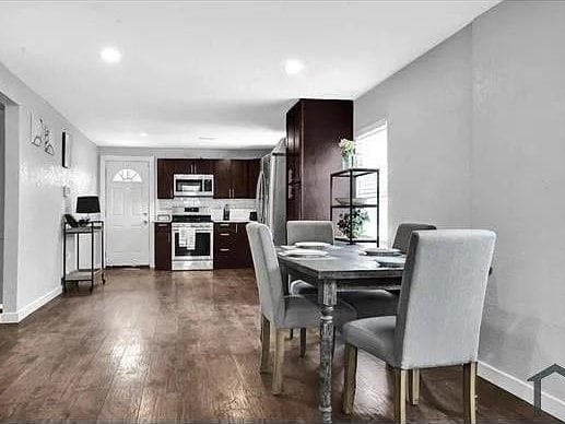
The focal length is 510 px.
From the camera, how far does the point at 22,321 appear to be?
4610mm

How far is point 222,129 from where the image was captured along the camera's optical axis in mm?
7503

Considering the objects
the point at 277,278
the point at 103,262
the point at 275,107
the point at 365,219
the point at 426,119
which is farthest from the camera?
the point at 103,262

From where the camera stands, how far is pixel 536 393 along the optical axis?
270 centimetres

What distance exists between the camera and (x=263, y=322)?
3.19m

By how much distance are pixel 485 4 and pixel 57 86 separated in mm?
3926

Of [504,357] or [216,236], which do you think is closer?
[504,357]

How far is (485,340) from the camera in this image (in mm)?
3217

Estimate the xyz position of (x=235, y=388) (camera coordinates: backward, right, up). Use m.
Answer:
(-2.87, -0.27, -1.00)

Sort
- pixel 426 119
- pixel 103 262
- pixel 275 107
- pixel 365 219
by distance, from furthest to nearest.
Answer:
pixel 103 262
pixel 275 107
pixel 365 219
pixel 426 119

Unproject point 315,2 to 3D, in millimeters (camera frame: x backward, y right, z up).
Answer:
(-3070, 197, 1263)

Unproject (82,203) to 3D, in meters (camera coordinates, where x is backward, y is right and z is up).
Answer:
(-6.67, -2.66, 0.11)

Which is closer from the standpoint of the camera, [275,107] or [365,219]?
[365,219]

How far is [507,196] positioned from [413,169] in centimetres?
131

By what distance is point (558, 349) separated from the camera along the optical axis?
2.58m

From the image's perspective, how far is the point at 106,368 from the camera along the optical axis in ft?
10.5

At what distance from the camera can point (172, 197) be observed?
940cm

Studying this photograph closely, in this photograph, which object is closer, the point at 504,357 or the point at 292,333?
the point at 504,357

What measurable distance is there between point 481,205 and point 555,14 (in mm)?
1148

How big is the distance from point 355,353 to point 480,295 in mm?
680

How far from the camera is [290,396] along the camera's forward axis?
9.11 ft

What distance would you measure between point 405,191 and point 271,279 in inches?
80.7

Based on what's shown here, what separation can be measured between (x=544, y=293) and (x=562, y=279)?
16 cm
